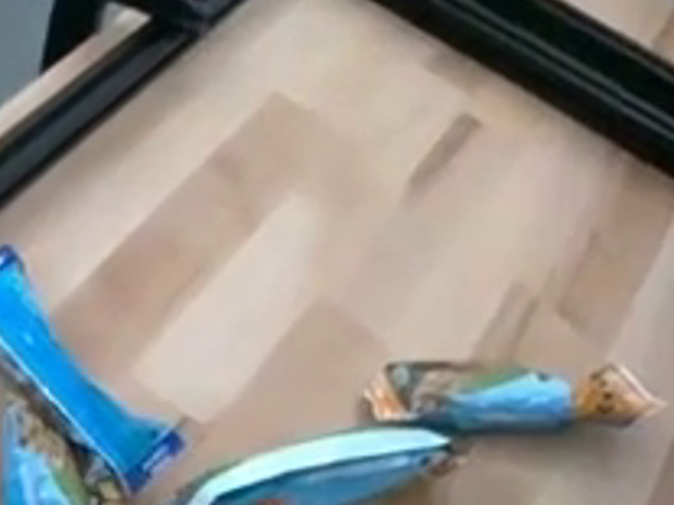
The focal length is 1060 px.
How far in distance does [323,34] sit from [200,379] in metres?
0.262

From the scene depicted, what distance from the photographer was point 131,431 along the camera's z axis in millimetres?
389

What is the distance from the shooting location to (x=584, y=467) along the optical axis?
0.492 meters

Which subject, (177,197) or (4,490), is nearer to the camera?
(4,490)

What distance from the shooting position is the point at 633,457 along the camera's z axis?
19.94 inches

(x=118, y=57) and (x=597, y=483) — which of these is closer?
(x=597, y=483)

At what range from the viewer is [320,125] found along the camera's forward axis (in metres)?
0.585

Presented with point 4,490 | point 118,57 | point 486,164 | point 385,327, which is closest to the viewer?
point 4,490

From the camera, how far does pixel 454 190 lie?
0.585m

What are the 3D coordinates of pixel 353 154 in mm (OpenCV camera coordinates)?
(6, -51, 578)

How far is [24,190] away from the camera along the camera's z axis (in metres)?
0.485

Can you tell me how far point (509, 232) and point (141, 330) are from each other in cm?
21.5

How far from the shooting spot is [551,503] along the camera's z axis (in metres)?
0.474

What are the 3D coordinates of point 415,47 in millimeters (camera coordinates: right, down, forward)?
(42, -119, 654)

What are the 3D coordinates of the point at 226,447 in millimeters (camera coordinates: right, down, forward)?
(-47, 81, 434)

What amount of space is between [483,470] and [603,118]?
26.4 centimetres

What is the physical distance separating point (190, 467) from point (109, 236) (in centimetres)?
12.3

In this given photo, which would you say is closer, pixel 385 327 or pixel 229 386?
pixel 229 386

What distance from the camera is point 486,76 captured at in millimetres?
659

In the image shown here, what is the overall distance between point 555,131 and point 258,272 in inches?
8.95

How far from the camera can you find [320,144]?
0.573m

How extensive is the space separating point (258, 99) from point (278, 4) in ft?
0.283

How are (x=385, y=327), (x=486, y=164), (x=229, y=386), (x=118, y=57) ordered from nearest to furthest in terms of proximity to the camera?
(x=229, y=386)
(x=385, y=327)
(x=118, y=57)
(x=486, y=164)
